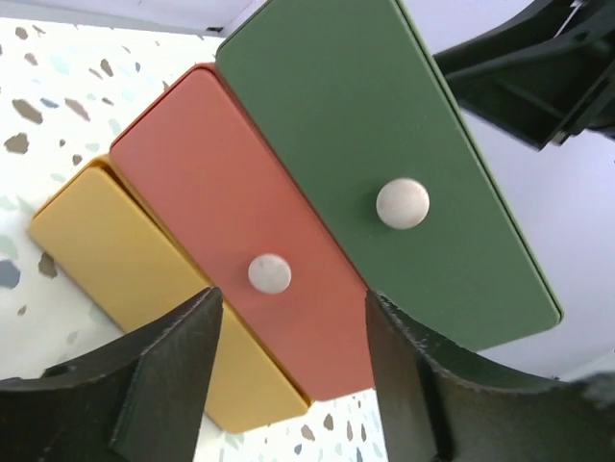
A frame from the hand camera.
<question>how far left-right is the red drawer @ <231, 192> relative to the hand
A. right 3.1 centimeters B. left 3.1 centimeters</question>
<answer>B.</answer>
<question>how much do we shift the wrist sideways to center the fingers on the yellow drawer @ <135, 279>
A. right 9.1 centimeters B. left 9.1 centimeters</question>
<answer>B.</answer>
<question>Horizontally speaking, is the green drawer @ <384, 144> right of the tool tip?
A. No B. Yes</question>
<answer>B.</answer>
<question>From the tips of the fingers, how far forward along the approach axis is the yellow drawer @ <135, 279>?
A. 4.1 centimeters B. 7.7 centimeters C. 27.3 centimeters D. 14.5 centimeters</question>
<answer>A.</answer>
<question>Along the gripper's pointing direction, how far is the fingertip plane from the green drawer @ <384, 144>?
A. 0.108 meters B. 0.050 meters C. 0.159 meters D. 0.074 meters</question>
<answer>B.</answer>
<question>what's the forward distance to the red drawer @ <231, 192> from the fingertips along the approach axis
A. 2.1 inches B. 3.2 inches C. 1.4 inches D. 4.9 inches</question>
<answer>A.</answer>
